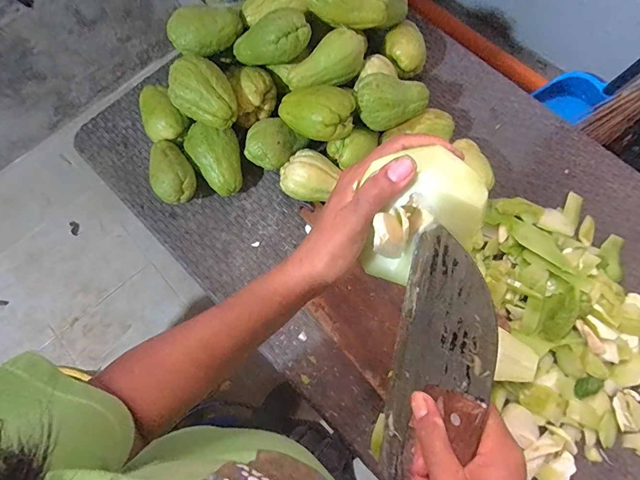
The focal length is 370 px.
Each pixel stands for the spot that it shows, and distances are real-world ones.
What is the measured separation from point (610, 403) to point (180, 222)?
0.778 metres

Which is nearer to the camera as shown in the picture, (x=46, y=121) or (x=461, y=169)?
(x=461, y=169)

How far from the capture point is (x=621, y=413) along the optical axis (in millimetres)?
584

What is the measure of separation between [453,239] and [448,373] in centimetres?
9.3

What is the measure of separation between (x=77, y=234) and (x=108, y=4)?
0.830m

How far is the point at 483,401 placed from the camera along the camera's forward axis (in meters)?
0.234

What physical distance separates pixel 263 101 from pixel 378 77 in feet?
0.679

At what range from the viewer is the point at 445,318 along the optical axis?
0.837 ft

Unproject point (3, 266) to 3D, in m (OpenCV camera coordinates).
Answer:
(-1.117, 0.092, 1.290)

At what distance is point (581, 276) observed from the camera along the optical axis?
1.924 ft

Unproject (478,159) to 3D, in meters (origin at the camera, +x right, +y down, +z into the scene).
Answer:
(0.283, -0.145, 0.657)

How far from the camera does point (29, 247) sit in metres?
1.340

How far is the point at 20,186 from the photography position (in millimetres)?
1384

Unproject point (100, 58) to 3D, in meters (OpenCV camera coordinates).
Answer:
(-0.834, -0.688, 1.374)

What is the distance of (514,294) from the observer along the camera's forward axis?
0.633 meters

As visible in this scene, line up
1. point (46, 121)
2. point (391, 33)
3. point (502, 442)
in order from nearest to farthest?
point (502, 442), point (391, 33), point (46, 121)

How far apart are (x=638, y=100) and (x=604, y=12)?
0.296 meters

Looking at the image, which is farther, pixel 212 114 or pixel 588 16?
pixel 588 16

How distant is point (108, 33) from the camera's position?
133.6cm

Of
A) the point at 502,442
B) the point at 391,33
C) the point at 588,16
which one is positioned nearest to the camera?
the point at 502,442

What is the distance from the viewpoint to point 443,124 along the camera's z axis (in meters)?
0.655

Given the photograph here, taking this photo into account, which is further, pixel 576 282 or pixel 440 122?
pixel 440 122

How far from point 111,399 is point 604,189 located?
0.834 meters
